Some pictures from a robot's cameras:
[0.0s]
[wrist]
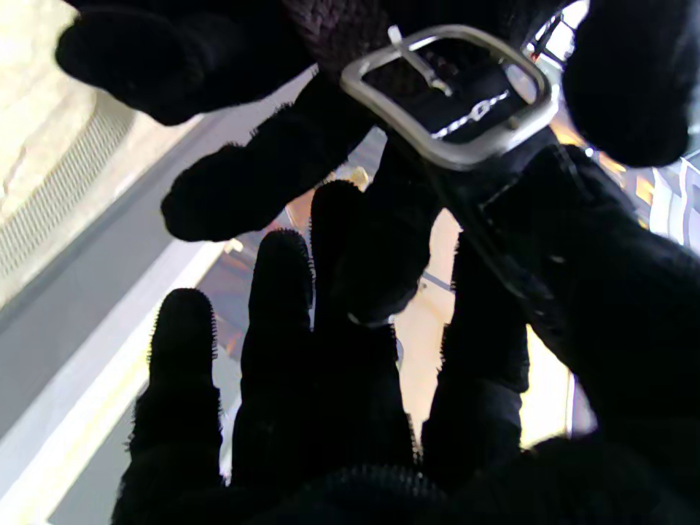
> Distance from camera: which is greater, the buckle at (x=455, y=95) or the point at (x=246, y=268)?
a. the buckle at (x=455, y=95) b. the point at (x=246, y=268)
b
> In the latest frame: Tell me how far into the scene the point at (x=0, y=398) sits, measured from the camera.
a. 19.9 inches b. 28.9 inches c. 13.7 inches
c
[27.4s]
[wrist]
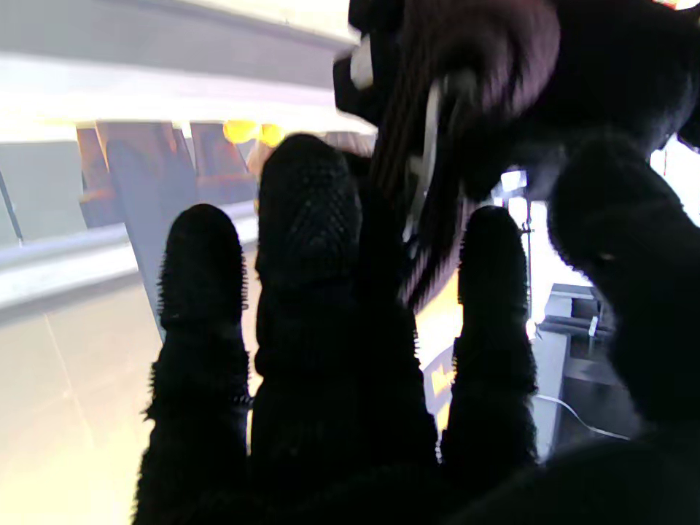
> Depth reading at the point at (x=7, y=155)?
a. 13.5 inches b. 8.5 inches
a
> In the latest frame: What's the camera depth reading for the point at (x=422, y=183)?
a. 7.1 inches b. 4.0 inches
b
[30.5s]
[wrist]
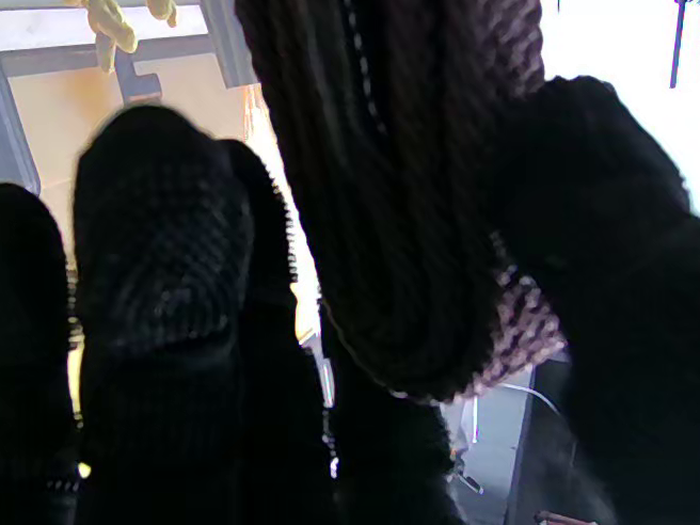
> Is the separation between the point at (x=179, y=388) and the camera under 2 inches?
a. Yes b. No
b
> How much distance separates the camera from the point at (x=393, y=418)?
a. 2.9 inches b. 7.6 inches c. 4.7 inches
c
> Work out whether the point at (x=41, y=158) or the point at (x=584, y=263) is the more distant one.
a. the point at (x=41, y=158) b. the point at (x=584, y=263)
a
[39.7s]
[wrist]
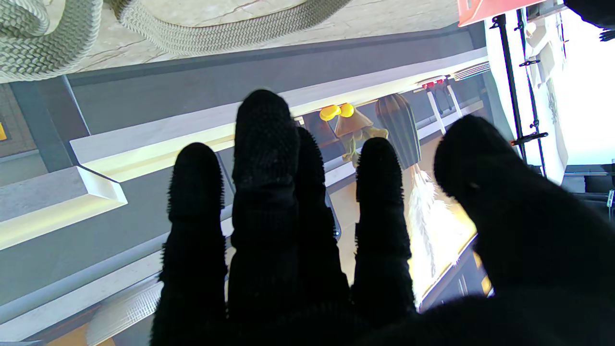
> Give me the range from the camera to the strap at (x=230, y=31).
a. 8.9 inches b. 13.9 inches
b
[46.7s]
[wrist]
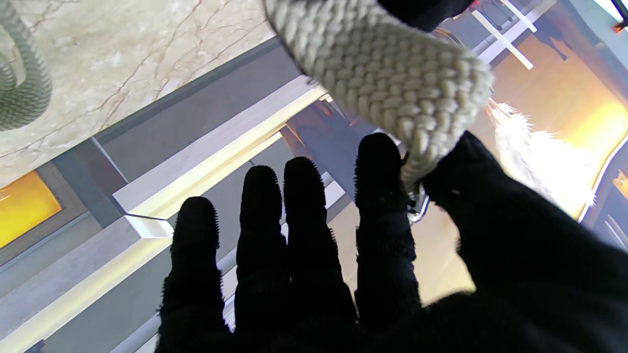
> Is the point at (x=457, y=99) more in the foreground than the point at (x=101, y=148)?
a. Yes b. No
a
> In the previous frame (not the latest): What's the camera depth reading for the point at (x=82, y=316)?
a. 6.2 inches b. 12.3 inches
b
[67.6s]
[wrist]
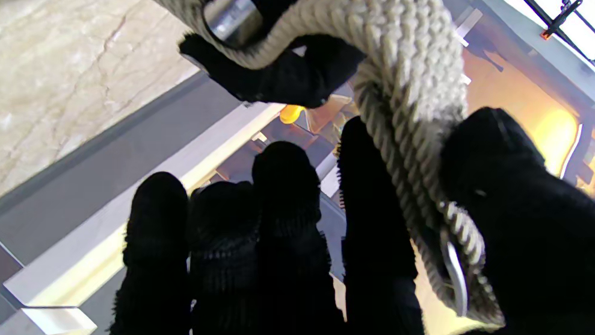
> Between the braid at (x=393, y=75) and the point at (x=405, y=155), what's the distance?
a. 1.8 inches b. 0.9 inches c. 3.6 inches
b
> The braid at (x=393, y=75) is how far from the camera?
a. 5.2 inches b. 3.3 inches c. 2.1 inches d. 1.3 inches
b
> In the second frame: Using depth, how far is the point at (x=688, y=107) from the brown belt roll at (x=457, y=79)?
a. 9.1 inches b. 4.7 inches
b
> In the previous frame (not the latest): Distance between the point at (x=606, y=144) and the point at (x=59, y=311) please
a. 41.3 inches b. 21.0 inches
a
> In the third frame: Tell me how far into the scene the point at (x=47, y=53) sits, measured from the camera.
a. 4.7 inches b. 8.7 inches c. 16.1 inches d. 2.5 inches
c
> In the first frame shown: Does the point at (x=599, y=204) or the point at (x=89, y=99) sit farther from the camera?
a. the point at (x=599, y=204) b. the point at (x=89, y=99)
b
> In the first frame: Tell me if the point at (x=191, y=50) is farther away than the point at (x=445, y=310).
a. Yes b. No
b
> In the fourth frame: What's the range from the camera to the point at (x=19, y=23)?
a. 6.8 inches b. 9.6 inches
a
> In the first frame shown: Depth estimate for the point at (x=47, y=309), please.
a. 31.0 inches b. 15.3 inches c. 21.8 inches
b
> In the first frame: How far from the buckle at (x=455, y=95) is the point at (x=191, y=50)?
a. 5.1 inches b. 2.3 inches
b
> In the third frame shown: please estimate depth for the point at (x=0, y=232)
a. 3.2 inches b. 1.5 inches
a
